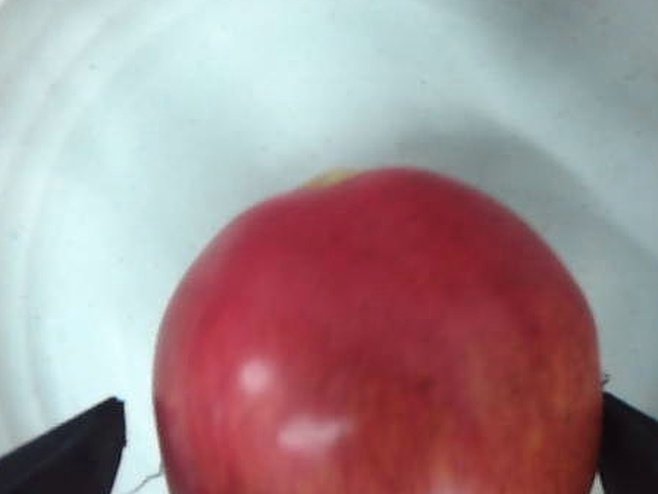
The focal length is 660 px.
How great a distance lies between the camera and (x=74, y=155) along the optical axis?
0.540 ft

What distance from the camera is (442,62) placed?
151mm

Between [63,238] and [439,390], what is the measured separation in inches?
4.52

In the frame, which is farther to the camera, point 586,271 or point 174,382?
point 586,271

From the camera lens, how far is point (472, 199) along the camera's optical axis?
4.18 inches

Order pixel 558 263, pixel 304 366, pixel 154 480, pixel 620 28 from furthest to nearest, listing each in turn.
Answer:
1. pixel 154 480
2. pixel 620 28
3. pixel 558 263
4. pixel 304 366

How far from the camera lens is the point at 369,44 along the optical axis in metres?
0.154

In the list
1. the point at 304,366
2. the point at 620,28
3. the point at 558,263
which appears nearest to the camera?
the point at 304,366

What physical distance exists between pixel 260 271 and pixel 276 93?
2.91 inches

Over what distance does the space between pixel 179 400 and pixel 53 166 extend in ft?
0.297

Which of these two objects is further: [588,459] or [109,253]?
[109,253]

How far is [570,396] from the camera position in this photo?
94mm

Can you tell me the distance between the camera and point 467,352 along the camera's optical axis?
0.088 m

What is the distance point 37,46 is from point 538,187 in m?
0.116

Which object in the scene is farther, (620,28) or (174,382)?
(620,28)

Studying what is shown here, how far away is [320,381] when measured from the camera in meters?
0.087

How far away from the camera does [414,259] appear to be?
9.3 cm

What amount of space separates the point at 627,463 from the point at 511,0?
9.9 centimetres

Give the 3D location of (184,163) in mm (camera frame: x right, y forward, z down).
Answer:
(-35, 163, -20)

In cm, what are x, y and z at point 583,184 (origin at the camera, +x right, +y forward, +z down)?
(5.7, 14.7, -1.4)

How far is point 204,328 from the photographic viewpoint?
0.097 metres

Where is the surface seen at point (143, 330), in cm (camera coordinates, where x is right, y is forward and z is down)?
(-4.6, 16.5, 2.0)

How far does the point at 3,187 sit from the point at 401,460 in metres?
0.122
